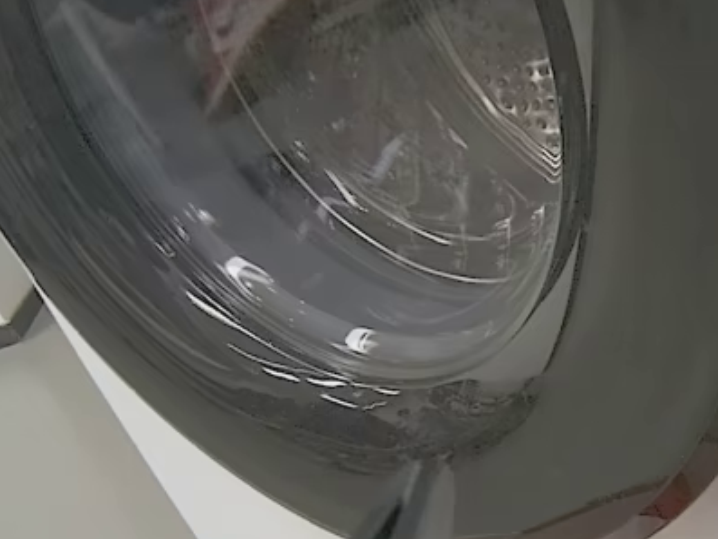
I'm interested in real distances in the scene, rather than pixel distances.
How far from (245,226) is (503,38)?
0.213m

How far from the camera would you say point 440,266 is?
1.505ft

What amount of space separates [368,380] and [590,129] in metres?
0.217

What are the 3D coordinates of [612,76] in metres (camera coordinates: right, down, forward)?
(0.075, -0.059, 0.272)

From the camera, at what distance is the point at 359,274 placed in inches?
19.57

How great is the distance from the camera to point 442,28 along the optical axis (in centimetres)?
39.6

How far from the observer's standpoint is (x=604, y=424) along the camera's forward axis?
1.120ft

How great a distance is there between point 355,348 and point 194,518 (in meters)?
0.307

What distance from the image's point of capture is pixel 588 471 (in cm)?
35.9

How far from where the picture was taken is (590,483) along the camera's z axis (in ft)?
1.179

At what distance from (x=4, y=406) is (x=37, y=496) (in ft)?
1.328

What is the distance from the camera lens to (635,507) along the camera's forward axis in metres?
0.345

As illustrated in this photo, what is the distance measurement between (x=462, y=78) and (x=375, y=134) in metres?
0.070

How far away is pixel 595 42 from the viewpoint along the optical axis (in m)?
0.272

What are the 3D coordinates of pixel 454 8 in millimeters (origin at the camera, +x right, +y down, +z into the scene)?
(40, -105, 384)

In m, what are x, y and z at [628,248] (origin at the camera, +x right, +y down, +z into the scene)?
(0.089, -0.009, 0.295)

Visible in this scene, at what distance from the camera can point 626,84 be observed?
0.269 metres

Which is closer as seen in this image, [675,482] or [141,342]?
[675,482]

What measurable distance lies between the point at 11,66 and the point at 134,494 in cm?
76.1
